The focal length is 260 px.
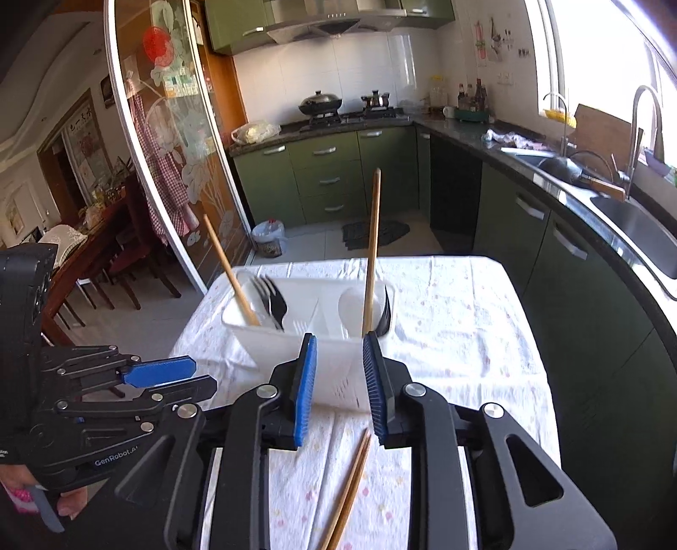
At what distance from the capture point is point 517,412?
0.231 metres

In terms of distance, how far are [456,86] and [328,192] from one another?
138.2 cm

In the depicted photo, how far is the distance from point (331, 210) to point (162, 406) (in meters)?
1.927

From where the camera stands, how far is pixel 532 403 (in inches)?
9.08

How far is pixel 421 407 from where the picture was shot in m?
0.069

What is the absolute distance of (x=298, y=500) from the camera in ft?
0.675

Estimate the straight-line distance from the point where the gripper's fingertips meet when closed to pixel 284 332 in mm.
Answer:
74

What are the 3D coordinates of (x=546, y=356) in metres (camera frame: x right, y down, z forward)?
(0.611, 0.226, 0.554)

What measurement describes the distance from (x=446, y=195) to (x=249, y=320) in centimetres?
134.6

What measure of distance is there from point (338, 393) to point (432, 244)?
1.598 meters

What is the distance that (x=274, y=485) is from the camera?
0.222m

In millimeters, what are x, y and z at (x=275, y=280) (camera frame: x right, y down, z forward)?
(-59, 1, 246)

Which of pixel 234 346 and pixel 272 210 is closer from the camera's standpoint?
pixel 234 346

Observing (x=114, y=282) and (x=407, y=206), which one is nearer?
(x=407, y=206)

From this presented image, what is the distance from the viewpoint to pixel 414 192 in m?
1.828

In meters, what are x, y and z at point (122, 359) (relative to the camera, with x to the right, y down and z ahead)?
(-0.155, 0.058, 0.136)

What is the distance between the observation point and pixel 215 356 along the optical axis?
14.91 inches

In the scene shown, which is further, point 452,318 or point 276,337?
point 452,318

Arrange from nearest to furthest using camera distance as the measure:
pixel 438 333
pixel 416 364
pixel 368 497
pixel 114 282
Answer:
pixel 368 497, pixel 416 364, pixel 438 333, pixel 114 282

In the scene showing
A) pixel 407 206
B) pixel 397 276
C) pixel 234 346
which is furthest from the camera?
pixel 407 206

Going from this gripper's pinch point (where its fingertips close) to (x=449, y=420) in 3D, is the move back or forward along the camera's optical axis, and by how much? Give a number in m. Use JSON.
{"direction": "back", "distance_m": 0.068}

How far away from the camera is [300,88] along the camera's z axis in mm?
1741

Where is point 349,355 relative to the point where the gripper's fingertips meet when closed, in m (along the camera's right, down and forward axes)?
(0.008, 0.020, 0.060)

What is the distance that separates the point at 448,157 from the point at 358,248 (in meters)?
0.897

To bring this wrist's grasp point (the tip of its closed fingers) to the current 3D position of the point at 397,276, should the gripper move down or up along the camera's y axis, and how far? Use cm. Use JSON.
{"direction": "up", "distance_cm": 4.2}

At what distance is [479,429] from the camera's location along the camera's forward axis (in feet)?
0.200

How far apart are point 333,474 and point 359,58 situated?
244.2cm
